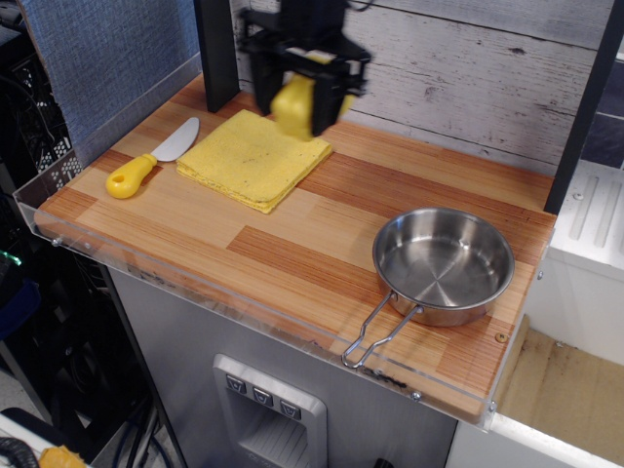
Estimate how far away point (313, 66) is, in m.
0.40
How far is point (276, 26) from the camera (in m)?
0.40
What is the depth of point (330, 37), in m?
0.39
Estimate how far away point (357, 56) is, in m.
0.37
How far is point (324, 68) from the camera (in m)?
0.40
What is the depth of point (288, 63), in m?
0.41
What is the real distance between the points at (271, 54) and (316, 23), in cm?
4.8
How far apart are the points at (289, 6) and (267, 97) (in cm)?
7.5
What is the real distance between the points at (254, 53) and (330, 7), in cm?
6.0
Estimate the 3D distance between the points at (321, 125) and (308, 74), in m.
0.04
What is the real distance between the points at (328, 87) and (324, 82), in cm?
0.4
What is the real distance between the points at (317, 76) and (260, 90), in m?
0.05
